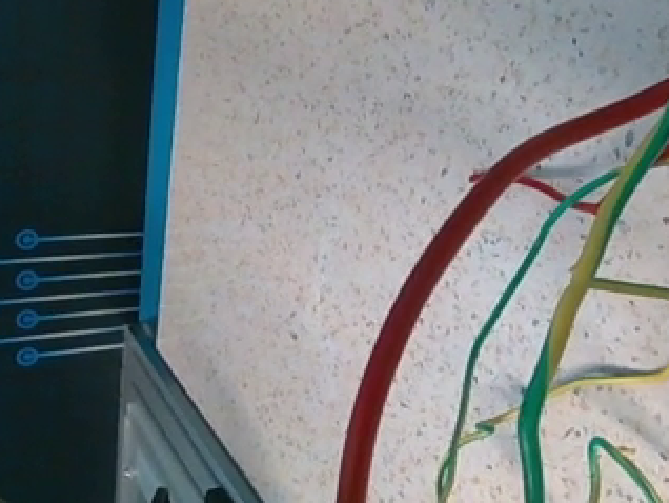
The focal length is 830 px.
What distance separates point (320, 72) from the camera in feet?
1.395

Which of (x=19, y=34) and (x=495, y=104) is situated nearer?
(x=495, y=104)

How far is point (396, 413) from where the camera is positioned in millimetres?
385

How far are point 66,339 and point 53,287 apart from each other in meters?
0.053

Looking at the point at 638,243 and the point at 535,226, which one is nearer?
the point at 638,243

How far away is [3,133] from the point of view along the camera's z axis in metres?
0.625

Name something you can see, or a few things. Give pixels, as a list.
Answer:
- red cable (417,280)

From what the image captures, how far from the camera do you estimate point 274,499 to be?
0.505m

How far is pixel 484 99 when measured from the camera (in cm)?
32.2

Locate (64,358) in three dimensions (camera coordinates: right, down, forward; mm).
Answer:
(-238, 95, 725)

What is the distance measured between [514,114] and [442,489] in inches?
6.46

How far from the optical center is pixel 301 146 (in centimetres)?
44.8

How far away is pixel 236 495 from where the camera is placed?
54.9cm

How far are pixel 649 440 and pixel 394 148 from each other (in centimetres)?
17.2

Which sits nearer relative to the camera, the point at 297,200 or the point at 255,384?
the point at 297,200

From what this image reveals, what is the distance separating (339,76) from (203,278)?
221 mm

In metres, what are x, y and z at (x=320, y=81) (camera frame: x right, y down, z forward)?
(-0.007, -0.087, 0.426)

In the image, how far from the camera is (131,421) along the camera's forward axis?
74.5 cm
